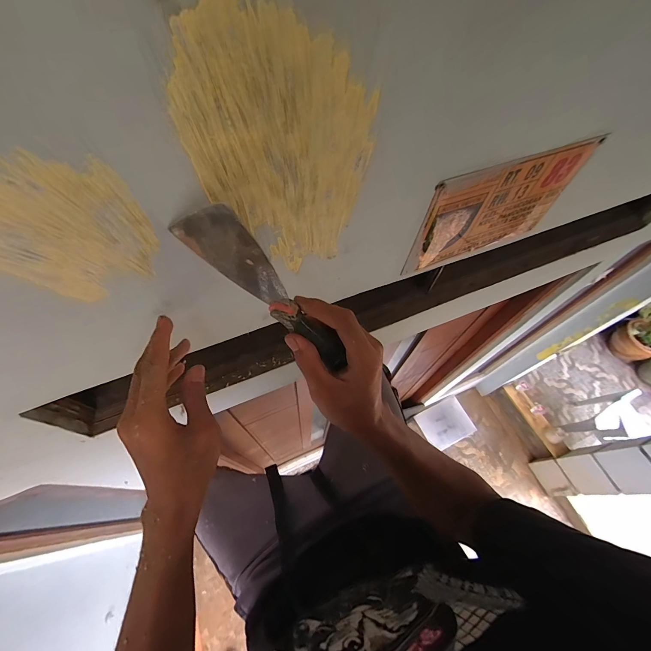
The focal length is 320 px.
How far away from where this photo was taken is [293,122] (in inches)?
8.41

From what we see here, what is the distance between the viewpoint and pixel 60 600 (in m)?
1.155

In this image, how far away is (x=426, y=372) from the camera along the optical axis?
1843 mm

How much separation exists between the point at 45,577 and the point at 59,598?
0.098 m

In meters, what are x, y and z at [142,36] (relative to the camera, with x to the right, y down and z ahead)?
(-0.088, -0.138, 0.152)

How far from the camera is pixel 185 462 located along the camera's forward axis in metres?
0.253

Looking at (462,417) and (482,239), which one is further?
(462,417)

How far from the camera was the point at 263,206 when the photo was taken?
0.263m

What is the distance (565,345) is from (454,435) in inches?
37.78

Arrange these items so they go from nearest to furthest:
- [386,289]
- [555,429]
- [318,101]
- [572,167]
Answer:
[318,101]
[572,167]
[386,289]
[555,429]

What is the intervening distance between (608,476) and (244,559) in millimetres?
2341

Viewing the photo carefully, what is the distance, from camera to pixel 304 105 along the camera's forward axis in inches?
8.14

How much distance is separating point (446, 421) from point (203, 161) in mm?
2566

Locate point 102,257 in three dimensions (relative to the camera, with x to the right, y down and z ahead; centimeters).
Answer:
(-17.1, -5.2, 24.3)

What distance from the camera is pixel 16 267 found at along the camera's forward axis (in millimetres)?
219

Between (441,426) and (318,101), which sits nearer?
(318,101)

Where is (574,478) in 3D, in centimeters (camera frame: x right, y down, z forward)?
(167.2, 102.8, 212.6)

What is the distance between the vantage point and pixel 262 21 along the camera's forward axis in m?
0.163

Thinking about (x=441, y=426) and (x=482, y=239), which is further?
(x=441, y=426)

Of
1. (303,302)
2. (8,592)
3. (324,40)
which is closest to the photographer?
(324,40)

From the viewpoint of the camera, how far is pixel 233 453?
4.968 ft

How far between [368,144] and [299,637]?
0.503 metres

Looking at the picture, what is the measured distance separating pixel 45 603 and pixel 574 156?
1.898m
